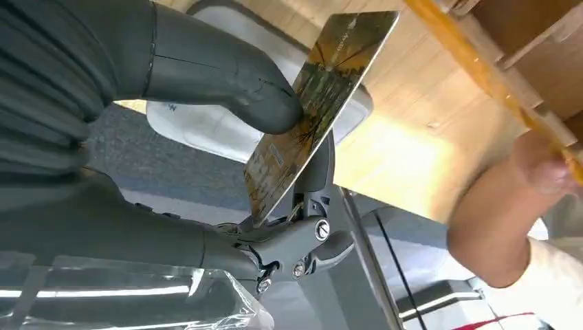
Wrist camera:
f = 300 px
1. Can you tell how far point column 475, row 187 is from the camera in centimeters?
approx. 38.7 cm
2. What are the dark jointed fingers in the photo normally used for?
Gripping objects
3. Compute the depth difference, point column 388, row 51 minus point column 162, row 122. Report lengths in centimeters.
approx. 3.3 cm
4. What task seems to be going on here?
Handling a thin printed card
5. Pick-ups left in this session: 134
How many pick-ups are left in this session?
134 pick-ups
6. Compute the depth of the spot at column 205, row 133 in camera coordinates. Report lengths in centimeters.
approx. 17.9 cm
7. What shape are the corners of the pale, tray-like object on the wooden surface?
Its corners are rounded.
8. Point column 498, row 161 is how far from the camera in centimeters?
approx. 35.6 cm
